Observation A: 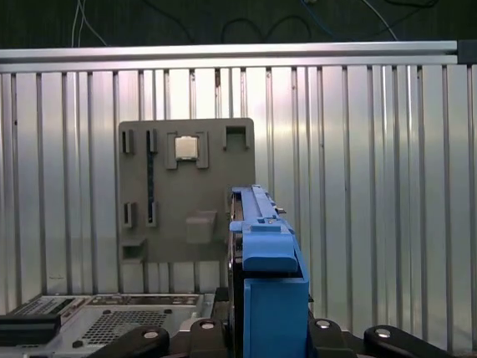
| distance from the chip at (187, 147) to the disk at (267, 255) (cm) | 41 |
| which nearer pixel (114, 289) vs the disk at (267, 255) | disk at (267, 255) |
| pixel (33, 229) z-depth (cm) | 52 |
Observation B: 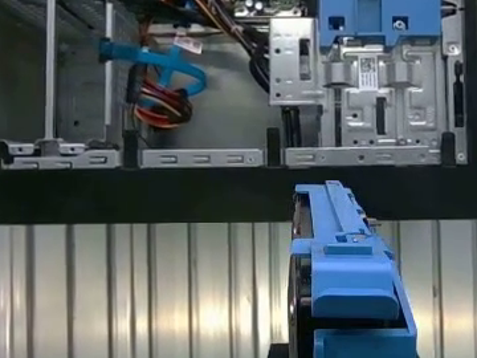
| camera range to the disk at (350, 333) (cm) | 10 |
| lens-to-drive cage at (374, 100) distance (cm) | 35 |
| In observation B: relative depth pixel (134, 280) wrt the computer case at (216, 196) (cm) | 18 |
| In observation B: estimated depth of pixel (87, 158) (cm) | 36 |
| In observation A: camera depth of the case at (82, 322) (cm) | 41 |
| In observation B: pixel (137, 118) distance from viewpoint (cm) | 45 |
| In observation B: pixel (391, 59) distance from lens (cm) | 35 |
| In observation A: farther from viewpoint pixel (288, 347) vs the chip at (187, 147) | chip at (187, 147) |
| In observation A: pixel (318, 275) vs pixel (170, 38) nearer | pixel (318, 275) |
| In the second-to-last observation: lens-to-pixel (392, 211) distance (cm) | 52 |
